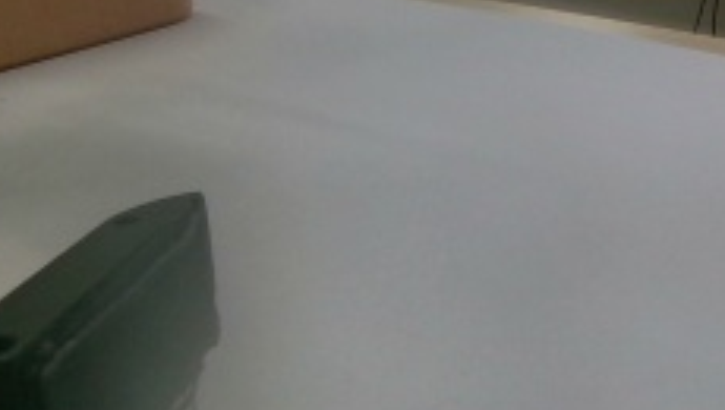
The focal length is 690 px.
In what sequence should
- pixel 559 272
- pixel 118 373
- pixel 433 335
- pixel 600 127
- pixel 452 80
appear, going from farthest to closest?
pixel 452 80 → pixel 600 127 → pixel 559 272 → pixel 433 335 → pixel 118 373

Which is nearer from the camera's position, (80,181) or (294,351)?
(294,351)

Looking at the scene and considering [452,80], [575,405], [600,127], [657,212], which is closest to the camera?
[575,405]

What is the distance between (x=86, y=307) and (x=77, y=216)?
0.241 m

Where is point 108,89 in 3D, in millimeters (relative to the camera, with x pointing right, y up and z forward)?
(-144, 67, 419)

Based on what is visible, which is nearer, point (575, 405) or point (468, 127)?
point (575, 405)

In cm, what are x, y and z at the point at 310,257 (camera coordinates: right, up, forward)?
(-1.8, -1.9, 25.6)

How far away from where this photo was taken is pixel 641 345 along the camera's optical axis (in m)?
0.199

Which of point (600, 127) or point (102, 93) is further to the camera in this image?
point (102, 93)

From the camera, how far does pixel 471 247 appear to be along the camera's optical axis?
252mm

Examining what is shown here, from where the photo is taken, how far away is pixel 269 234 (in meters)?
0.271

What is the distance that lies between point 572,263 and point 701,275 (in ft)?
0.146

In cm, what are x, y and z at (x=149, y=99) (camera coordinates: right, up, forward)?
(-11.6, 6.0, 40.3)

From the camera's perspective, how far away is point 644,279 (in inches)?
8.88

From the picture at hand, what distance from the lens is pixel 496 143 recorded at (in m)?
0.325

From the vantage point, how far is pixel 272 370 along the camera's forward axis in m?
0.209

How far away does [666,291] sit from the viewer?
21.9 centimetres

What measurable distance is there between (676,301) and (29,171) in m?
0.283

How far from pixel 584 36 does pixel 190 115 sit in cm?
26.2

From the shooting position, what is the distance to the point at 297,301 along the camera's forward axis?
23.6 centimetres

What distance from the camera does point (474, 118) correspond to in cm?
35.0

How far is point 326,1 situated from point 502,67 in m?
0.213

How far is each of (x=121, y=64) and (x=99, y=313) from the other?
16.43 inches
